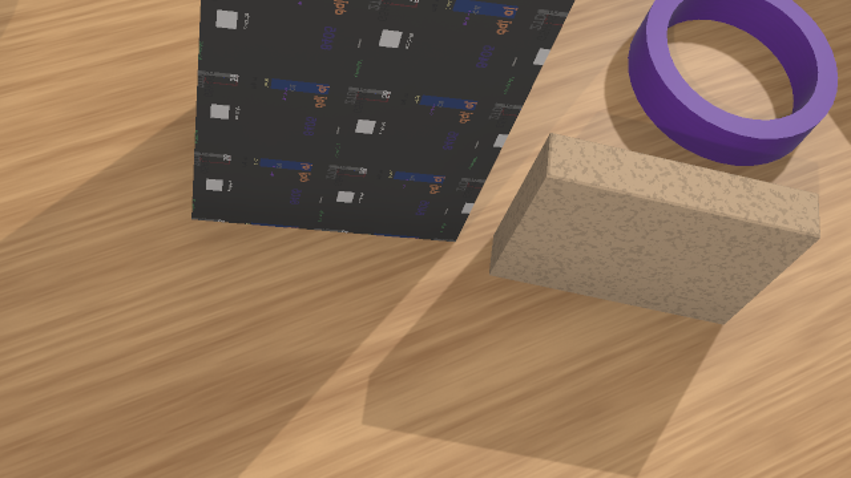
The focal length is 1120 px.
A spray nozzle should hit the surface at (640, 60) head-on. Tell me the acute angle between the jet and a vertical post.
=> 90°
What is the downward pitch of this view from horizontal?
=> 60°
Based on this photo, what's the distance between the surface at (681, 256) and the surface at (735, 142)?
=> 97 mm
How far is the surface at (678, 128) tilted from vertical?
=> 0°
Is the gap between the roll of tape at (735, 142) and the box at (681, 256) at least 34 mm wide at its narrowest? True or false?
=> true
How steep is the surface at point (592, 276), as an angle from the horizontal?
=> 90°
